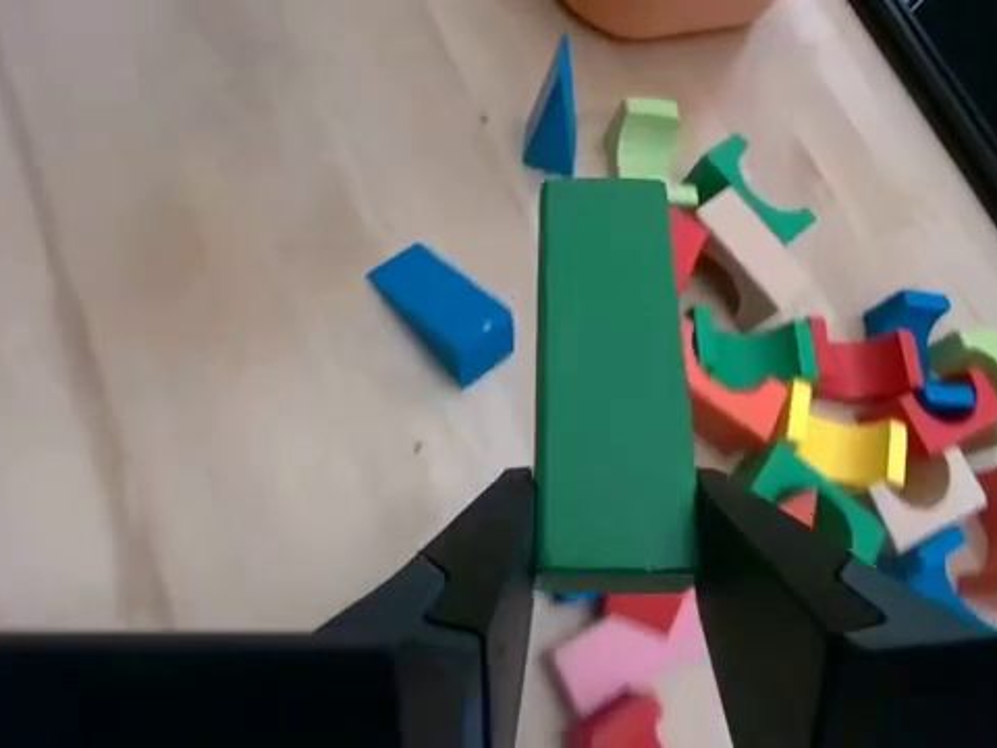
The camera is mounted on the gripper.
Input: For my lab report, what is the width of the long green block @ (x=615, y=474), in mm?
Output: 23 mm
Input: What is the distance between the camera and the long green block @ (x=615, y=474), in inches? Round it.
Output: 4 in
